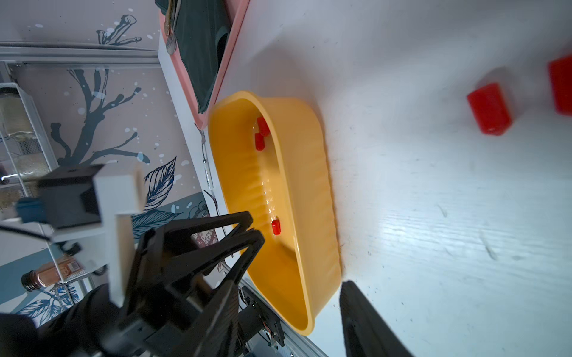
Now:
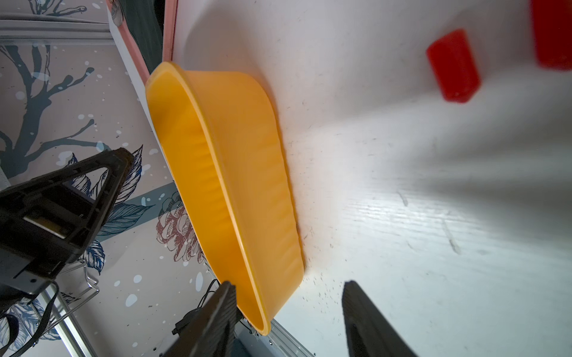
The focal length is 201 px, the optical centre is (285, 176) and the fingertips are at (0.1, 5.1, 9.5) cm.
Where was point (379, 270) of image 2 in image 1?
[417, 275]
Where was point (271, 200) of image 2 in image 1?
[319, 209]
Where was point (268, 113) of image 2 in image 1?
[318, 134]
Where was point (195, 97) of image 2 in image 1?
[271, 119]
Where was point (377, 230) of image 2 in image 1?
[416, 239]
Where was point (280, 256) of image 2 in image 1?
[323, 259]
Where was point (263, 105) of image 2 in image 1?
[315, 127]
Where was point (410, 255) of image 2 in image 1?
[448, 261]
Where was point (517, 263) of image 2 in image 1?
[549, 267]
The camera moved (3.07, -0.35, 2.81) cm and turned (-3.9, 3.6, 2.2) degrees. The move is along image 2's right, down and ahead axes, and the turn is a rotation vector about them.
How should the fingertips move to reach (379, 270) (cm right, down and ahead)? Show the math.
Match in image 1: (417, 275)
Lens distortion: small
Corrected for the turn = (417, 275) rotated by (3.9, -3.6, -2.2) degrees = (399, 251)
Disparity in x = 399 - 379 = 20 px
Pixels from centre = 399 - 285 = 114 px
Depth = (focal length * move right - pixels from centre * move ahead) / disparity = (201 * 3.07 - 114 * 2.81) / 20 = (617.07 - 320.34) / 20 = 296.73 / 20 = 14.8 cm
Right of the camera ~ 6.9 cm
Down from the camera ~ 6.4 cm
Offset = (right, down, depth) - fingertips = (6.9, 6.4, 14.8) - (0.1, 5.1, 9.5) = (6.8, 1.3, 5.3) cm
Between the fingers? no
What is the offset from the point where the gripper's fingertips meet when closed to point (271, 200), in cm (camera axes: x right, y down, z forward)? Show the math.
Match in image 1: (319, 209)
Lens distortion: small
Corrected for the turn = (319, 209) rotated by (3.9, -3.6, -2.2) degrees = (307, 194)
Disparity in x = 307 - 271 = 36 px
Pixels from centre = 307 - 285 = 22 px
Depth = (focal length * move right - pixels from centre * move ahead) / disparity = (201 * 3.07 - 22 * 2.81) / 36 = (617.07 - 61.82) / 36 = 555.25 / 36 = 15.4 cm
Right of the camera = (x - centre x) * depth / focal length = (271 - 285) * 15.4 / 201 = -1.1 cm
Down from the camera = (y - centre y) * depth / focal length = (200 - 176) * 15.4 / 201 = 1.8 cm
Offset = (right, down, depth) - fingertips = (-1.1, 1.8, 15.4) - (0.1, 5.1, 9.5) = (-1.2, -3.3, 5.9) cm
Between the fingers? no
